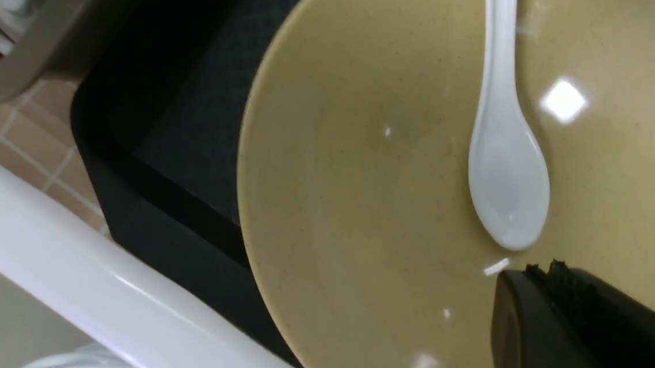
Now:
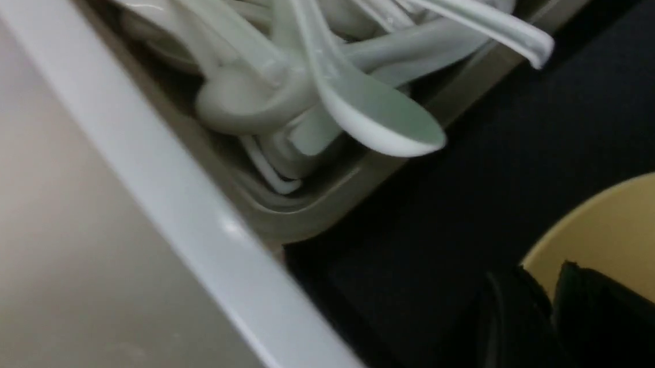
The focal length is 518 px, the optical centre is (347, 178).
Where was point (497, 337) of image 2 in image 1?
on the gripper
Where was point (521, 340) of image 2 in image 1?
on the gripper
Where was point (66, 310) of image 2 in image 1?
out of view
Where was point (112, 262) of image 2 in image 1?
out of view
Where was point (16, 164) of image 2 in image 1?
out of view
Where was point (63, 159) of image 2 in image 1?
out of view
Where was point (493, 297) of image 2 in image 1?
on the gripper
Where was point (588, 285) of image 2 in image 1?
on the gripper
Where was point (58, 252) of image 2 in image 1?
out of view
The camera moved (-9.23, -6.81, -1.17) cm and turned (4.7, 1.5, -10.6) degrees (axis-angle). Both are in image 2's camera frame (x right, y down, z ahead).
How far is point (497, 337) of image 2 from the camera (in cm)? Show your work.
In image 1: it moves with the camera, so can't triangulate
Depth ≈ 10.2 cm
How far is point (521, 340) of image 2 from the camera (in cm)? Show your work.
In image 1: it moves with the camera, so can't triangulate
Depth ≈ 8.9 cm
